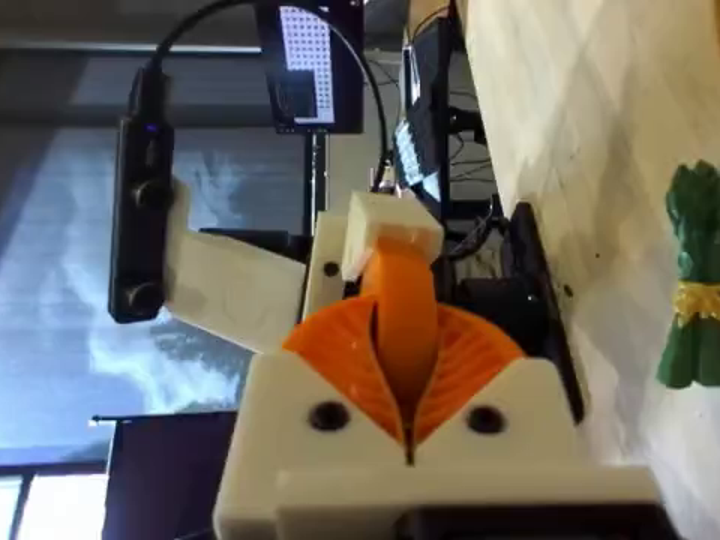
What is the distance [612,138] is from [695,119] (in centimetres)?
7.8

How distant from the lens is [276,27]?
5.309 feet

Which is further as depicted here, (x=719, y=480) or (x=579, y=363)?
(x=579, y=363)

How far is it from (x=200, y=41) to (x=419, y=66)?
211.5 centimetres

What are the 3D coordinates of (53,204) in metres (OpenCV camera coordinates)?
(-1.272, -0.273, 2.369)

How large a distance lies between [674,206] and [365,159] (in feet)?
6.723

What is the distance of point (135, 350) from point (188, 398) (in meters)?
0.279

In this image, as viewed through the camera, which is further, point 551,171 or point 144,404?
point 144,404

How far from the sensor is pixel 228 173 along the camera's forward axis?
2461 millimetres

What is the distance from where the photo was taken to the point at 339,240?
27.3 centimetres

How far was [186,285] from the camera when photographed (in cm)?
32.7

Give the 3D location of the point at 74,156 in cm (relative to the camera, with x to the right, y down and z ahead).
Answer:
(-124.1, -49.5, 247.1)

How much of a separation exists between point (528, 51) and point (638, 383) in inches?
11.61

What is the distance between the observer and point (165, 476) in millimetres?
1681

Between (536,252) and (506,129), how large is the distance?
0.488 feet

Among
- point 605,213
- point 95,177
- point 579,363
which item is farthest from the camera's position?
point 95,177

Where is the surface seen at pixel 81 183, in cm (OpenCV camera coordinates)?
(-118.3, -37.0, 241.9)

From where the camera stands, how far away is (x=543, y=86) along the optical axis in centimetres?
42.9

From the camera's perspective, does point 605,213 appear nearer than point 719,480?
No

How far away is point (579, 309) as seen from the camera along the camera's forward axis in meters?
0.377

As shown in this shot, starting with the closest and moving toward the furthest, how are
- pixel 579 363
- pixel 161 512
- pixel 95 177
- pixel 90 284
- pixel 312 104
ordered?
1. pixel 579 363
2. pixel 161 512
3. pixel 312 104
4. pixel 90 284
5. pixel 95 177

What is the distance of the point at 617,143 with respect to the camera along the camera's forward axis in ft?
1.048

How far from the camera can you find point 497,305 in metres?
0.424
